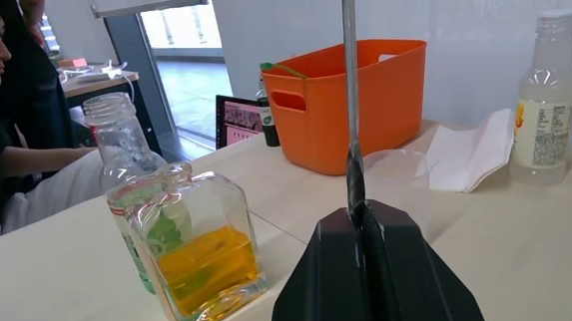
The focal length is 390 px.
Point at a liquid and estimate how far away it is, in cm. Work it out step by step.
Location: (216, 263)
Endpoints: (169, 290), (252, 249)
Size in the image = √((252 - 169)² + (290 - 249)²) = 93 px
Physical size ≈ 7.7 cm
Distance = focal length · physical size / size in the image = 390 · 7.7 / 93 = 32.3 cm
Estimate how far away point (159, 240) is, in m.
0.30
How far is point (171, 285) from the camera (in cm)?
31.3
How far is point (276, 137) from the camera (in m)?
0.70
